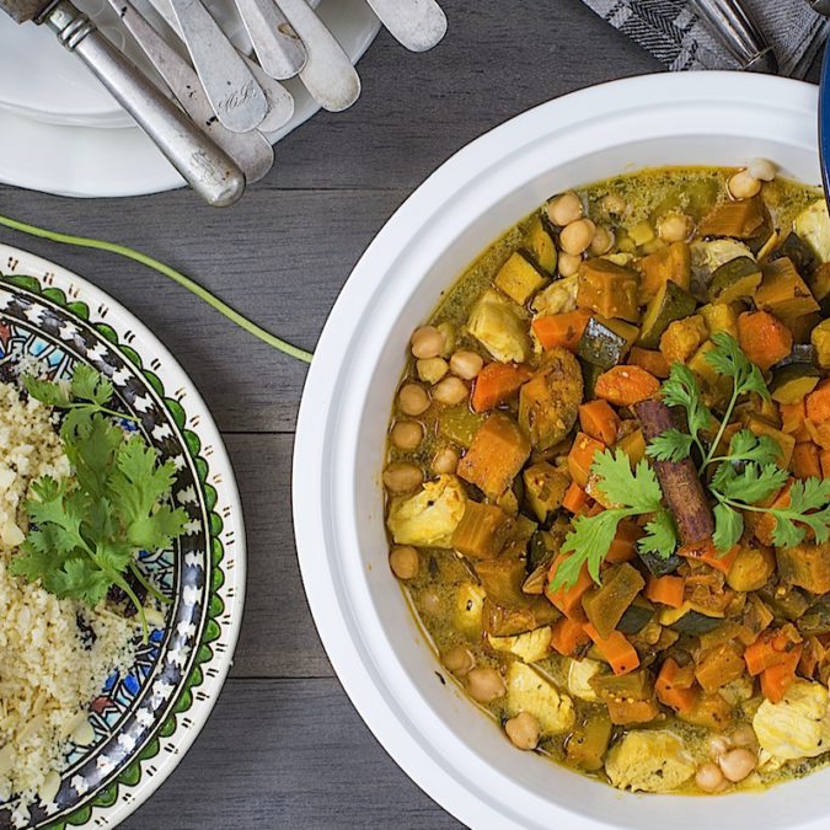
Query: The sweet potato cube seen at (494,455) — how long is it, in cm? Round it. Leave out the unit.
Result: 3
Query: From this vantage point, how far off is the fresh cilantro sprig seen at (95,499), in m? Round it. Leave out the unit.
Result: 0.67
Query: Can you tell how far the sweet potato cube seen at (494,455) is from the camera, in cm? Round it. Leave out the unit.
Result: 66
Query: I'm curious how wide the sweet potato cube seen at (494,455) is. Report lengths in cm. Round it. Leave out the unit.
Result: 2
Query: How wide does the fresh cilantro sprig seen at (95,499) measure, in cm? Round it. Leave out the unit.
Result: 6
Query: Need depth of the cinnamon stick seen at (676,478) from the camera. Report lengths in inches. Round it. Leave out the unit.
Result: 25
